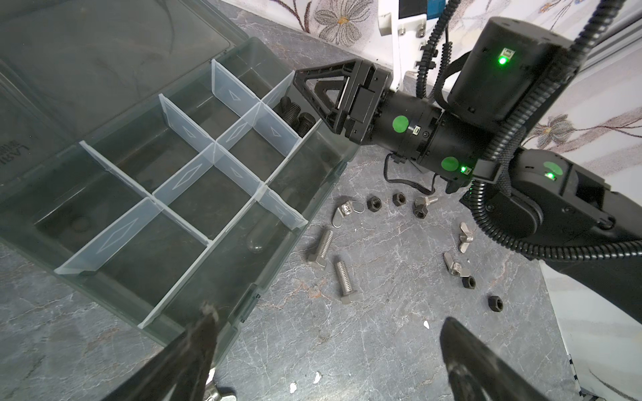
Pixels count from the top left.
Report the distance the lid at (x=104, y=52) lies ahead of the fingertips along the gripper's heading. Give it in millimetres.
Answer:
236 mm from the fingertips.
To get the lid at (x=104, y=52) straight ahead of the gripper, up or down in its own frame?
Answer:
In the gripper's own frame, pointing straight at the lid at (x=104, y=52) requires the gripper to move up.
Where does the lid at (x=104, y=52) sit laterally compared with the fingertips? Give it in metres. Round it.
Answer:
0.25 m to the left to line up with the lid at (x=104, y=52).
